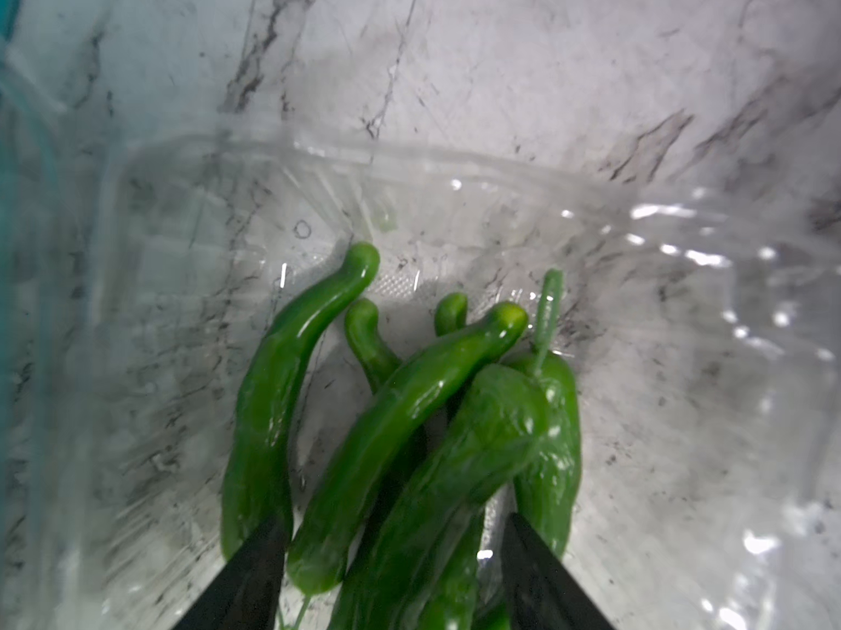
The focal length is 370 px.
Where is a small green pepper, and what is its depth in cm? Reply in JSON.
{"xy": [499, 430], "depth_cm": 8.3}
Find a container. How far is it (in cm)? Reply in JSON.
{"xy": [699, 339], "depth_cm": 10.7}
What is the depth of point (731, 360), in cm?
10.7
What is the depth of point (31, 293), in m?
0.117
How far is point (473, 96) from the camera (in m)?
0.102
